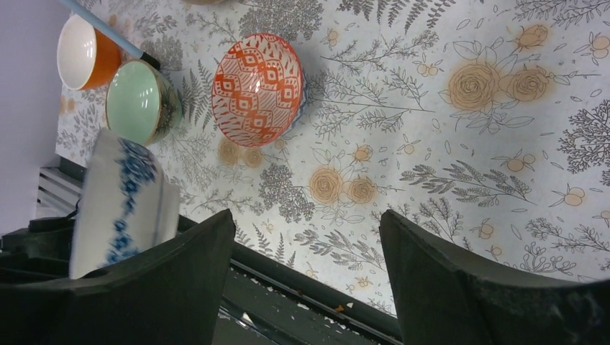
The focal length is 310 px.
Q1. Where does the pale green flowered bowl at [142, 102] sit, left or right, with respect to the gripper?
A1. left

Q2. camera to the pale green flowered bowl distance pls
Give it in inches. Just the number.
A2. 17.5

